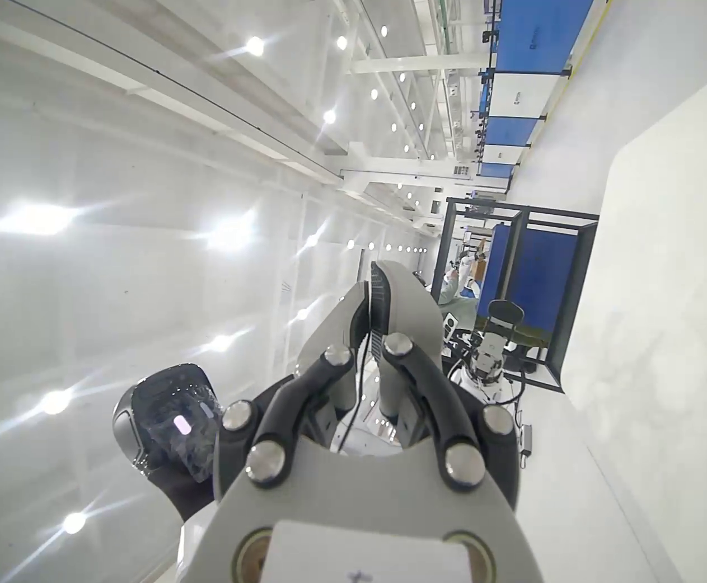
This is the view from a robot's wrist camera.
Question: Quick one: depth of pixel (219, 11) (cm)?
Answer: 249.6 cm.

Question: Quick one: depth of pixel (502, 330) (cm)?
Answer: 47.2 cm.

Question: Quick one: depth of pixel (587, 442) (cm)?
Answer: 150.9 cm.

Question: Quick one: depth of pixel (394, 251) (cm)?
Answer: 737.5 cm.

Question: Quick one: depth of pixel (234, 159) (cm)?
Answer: 349.7 cm.

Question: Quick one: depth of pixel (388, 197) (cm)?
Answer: 644.3 cm.

